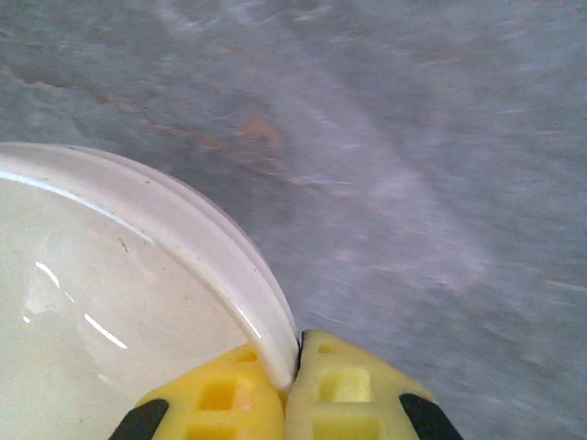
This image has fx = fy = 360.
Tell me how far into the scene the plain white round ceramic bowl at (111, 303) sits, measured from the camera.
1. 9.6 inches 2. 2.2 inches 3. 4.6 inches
3.
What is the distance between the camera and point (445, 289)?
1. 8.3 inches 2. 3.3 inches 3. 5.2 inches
1.
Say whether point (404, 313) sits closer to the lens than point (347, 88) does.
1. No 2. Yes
1.
